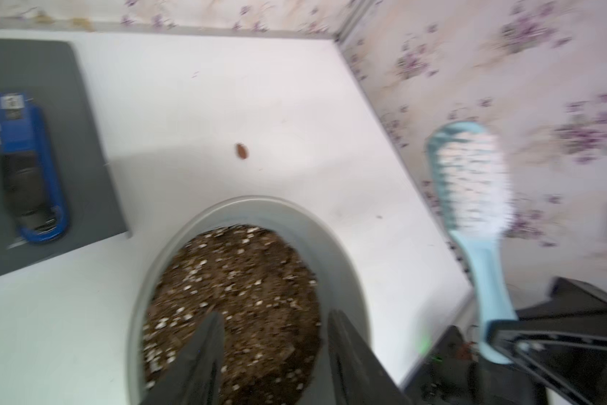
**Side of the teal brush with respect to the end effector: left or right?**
right

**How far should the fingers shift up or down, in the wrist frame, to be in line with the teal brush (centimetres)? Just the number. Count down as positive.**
-3.2

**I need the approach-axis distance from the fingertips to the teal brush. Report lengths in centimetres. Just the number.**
7.6

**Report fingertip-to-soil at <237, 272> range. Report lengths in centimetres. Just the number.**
16.9

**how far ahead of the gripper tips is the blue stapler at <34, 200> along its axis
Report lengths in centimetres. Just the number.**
12.2

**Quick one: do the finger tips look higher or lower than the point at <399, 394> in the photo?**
higher

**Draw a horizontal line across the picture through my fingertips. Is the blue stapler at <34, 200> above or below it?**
above

